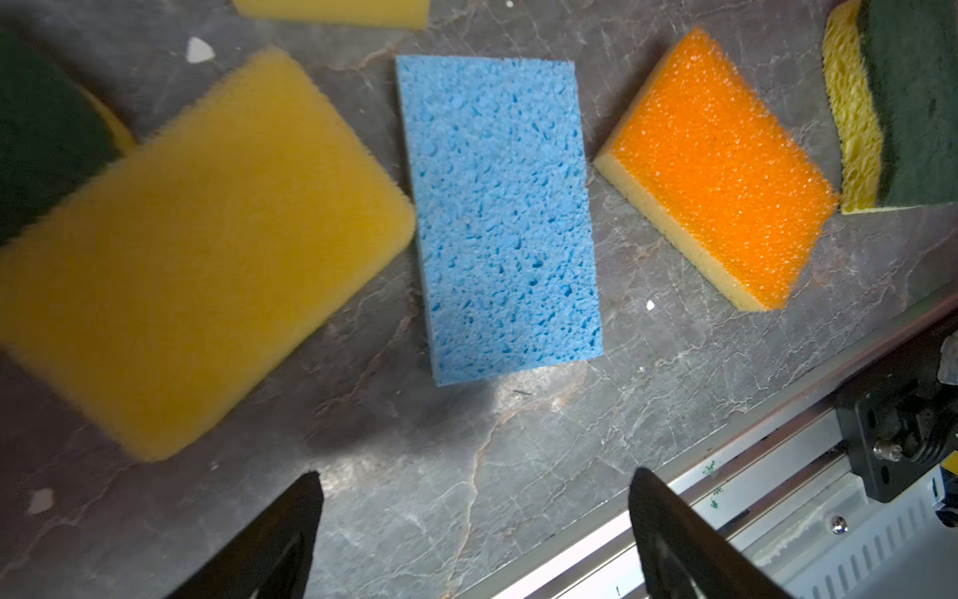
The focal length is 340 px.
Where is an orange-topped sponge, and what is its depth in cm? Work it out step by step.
Position in the image: (700, 156)
Opposite edges: (641, 90), (808, 256)
Span in pixels = √((808 − 641)² + (256 − 90)²) = 235 px
Physical span ≈ 11.5 cm
Depth = focal length × physical span ÷ span in pixels = 340 × 11.5 ÷ 235 = 16.6 cm
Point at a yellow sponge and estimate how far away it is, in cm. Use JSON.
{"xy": [184, 269], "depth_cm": 10.3}
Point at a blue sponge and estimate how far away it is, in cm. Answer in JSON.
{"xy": [490, 115], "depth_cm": 13.7}
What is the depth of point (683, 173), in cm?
15.1
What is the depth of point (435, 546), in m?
0.15
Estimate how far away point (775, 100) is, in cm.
18.8
